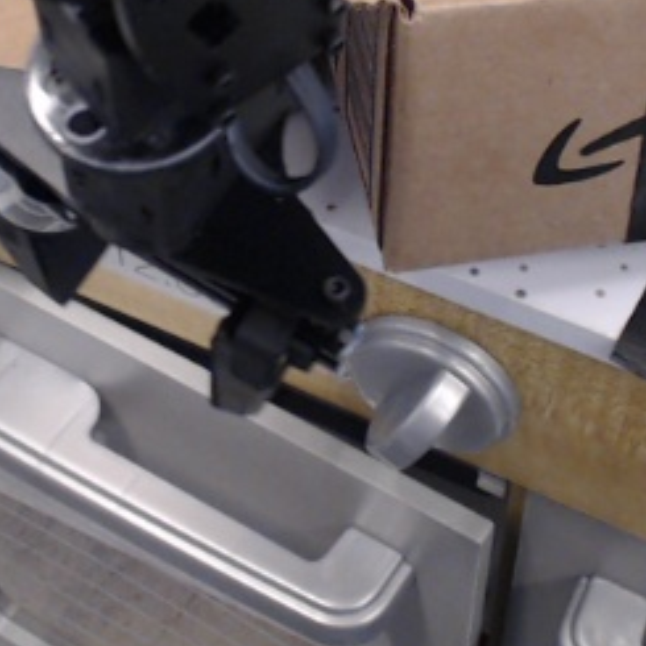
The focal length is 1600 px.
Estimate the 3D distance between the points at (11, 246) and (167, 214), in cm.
7.5
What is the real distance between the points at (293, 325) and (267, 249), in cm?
1.8
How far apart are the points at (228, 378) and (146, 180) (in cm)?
8.1
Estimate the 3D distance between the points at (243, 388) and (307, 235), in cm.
4.5
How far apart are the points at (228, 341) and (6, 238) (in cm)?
6.4
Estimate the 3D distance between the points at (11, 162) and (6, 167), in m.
0.002
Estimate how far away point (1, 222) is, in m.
0.358
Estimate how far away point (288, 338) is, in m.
0.333
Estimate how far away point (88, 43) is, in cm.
26.1
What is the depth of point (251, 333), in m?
0.334
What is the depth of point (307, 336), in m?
0.338
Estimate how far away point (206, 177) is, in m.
0.314
